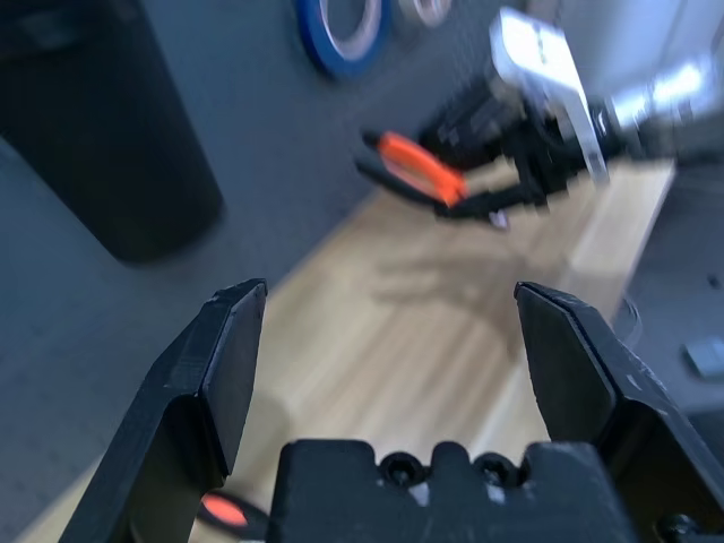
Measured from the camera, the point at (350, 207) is 50.5 centimetres away.
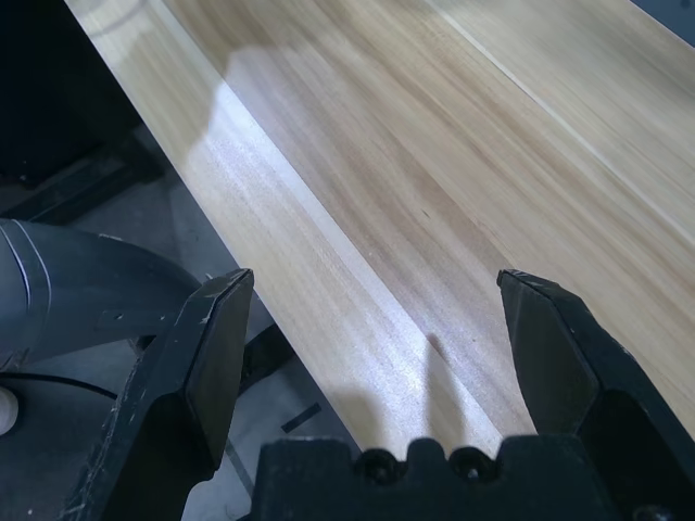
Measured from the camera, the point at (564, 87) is 24.4 centimetres away.
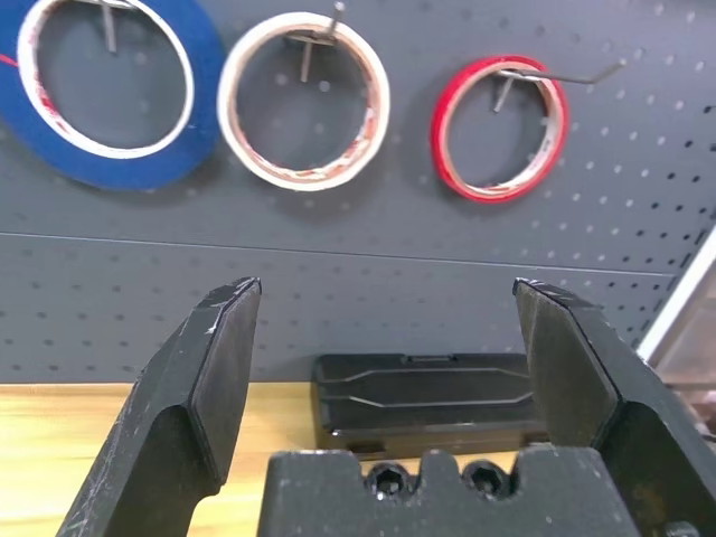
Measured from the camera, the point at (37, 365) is 30.9 centimetres away.
